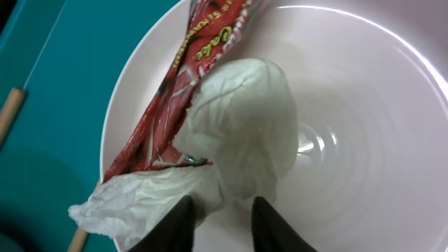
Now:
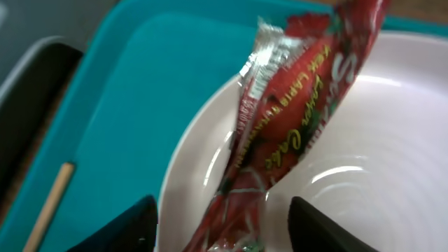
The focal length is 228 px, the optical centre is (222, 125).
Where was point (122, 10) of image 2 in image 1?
out of view
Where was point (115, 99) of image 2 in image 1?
[72, 27]
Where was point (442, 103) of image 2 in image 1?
[380, 32]
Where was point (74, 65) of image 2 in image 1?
out of view
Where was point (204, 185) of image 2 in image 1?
hidden
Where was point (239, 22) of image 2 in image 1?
out of view
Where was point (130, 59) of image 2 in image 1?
out of view
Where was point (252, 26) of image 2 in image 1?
out of view
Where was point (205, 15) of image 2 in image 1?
out of view
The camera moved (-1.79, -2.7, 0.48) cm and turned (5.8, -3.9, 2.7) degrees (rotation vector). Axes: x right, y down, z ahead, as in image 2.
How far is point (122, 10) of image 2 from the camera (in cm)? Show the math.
In image 1: out of view, so can't triangulate
Depth: about 16.4 cm
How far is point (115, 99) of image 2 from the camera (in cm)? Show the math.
In image 1: (72, 27)
Lens distortion: small
With the camera's turn undone = (72, 27) rotated by (-5.8, 3.9, -2.7) degrees = (94, 63)
Shift in y = 63 - 99 = -36 px
Pixels from centre = 63 - 125 = -62 px
Depth = (focal length * move down - pixels from centre * move ahead) / shift = (228 * (-2.7) - (-62) * 0.48) / (-36) = (-615.6 - (-29.76)) / (-36) = -585.84 / (-36) = 16.3 cm
